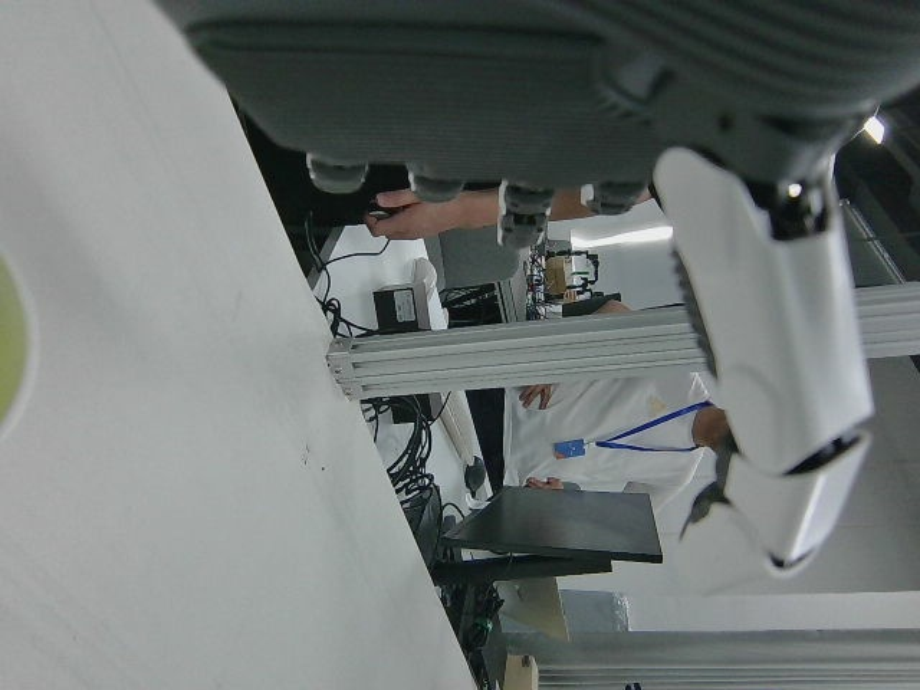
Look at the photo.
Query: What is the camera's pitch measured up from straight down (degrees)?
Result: 77
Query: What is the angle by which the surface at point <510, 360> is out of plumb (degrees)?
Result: 1
